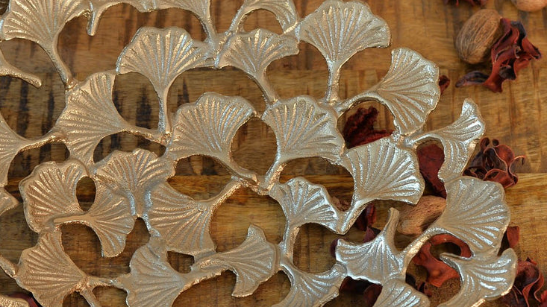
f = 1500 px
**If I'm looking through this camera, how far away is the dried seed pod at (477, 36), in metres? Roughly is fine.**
0.78

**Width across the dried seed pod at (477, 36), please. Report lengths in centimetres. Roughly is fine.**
2

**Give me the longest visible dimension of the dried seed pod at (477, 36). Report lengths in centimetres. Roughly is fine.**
3

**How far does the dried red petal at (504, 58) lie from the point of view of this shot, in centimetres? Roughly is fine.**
78

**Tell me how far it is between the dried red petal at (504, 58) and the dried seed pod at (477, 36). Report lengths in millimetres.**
19

